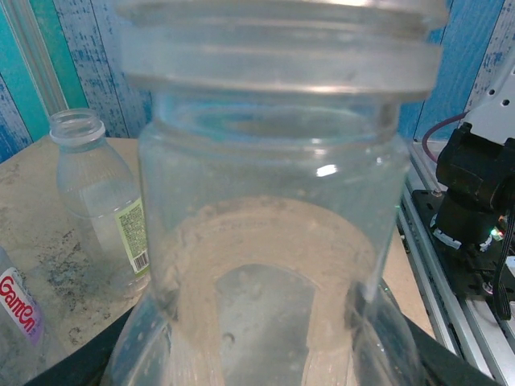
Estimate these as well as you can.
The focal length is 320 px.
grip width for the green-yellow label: 2.4 cm
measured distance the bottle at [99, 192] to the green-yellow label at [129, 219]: 3.9 cm
